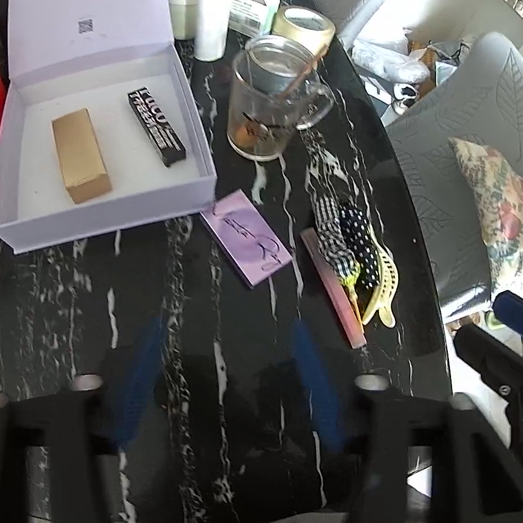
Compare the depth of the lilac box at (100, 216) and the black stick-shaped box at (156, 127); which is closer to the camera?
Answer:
the lilac box
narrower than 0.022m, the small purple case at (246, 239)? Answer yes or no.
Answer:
no
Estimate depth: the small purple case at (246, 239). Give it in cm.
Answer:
about 32cm
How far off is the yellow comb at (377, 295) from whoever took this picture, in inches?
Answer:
about 12in
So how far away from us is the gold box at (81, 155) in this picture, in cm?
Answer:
about 30cm
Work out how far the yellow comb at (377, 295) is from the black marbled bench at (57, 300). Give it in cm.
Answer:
about 32cm
